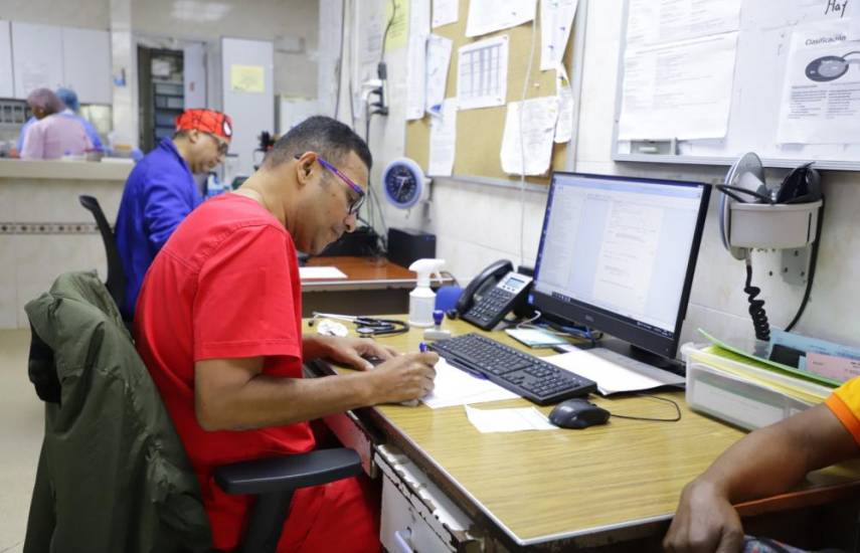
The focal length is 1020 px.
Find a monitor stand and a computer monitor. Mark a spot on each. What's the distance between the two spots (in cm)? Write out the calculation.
Monitor stand: pixel (635, 355), depth: about 203.2 cm
Computer monitor: pixel (620, 256), depth: about 193.7 cm
Offset across the image: about 20.0 cm
Depth offset = 203.2 - 193.7 = 9.5 cm
Distance = sqrt(offset across the image^2 + depth offset^2) = sqrt(20.0^2 + 9.5^2) = 22.1 cm
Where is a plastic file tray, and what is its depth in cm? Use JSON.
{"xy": [743, 390], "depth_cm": 165.4}
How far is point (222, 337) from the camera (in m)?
1.549
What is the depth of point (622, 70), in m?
2.141
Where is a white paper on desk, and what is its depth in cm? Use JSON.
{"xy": [614, 371], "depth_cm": 190.4}
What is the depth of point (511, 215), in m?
2.628
